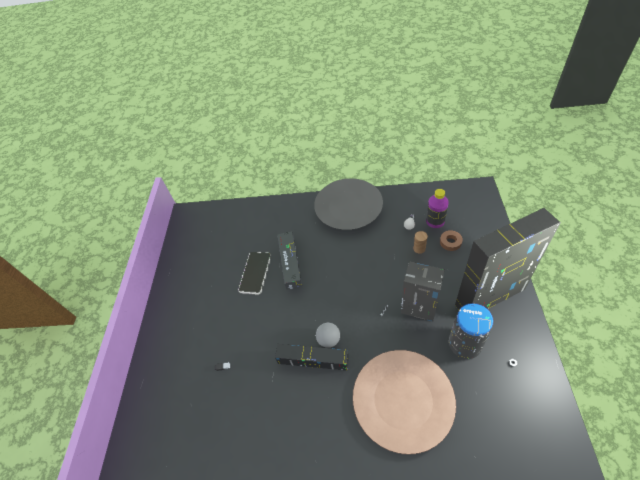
[INFO] how much farther the bottle at x=437, y=209 is than the box at x=506, y=260: 0.3 m
[INFO] the plate at x=348, y=203 z distance from camera: 1.5 m
[INFO] which nearer the spot at pixel x=341, y=281 or the ball at x=327, y=335: the ball at x=327, y=335
[INFO] camera proximity the spot at pixel x=40, y=245 vs the spot at pixel x=456, y=238: the spot at pixel x=456, y=238
[INFO] depth gap the spot at pixel x=424, y=250 vs the spot at pixel x=558, y=420: 0.3 m
[INFO] nearest to cam (the spot at pixel x=275, y=186|the spot at pixel x=380, y=430): the spot at pixel x=380, y=430
[INFO] distance the box at x=506, y=260 to the ball at x=327, y=335: 0.5 m
